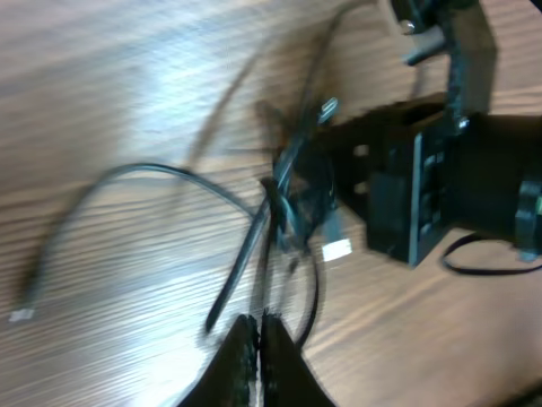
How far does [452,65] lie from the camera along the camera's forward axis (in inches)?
6.27

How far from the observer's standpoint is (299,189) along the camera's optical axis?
10.40 inches

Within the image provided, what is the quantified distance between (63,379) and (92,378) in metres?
0.018

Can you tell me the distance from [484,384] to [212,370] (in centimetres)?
48.1

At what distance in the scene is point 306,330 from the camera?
0.311 metres

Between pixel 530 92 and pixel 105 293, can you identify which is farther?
pixel 530 92

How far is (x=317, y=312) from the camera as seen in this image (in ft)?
1.021

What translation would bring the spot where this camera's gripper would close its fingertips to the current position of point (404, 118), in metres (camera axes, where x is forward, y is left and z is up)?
(0.080, -0.066, 0.074)

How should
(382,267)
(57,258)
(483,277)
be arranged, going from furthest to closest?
(483,277) > (382,267) > (57,258)

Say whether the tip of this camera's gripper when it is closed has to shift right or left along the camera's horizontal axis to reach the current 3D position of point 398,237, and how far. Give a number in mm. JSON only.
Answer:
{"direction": "right", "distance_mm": 61}

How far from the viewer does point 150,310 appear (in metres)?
0.255

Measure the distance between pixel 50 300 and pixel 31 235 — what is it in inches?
1.73

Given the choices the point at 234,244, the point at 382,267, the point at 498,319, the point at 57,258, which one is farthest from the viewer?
the point at 498,319

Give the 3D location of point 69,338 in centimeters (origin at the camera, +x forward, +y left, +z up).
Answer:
(23.8, 13.4, -8.9)

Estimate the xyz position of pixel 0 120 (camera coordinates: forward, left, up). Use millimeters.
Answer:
(198, 150, 46)

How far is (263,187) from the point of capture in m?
0.267

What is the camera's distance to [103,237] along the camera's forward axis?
0.763ft

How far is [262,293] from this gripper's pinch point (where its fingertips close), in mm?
194

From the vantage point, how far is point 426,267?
1.142 feet

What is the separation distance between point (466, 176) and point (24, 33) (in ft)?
0.774

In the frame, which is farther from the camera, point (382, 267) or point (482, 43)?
point (382, 267)

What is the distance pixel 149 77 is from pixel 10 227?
12.2 centimetres

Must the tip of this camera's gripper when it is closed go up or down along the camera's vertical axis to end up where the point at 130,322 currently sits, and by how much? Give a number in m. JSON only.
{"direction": "down", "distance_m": 0.049}

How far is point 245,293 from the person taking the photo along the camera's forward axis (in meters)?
0.281

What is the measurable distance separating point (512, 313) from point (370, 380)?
0.193m

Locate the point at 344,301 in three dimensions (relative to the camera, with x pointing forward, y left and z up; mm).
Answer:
(320, -64, -85)
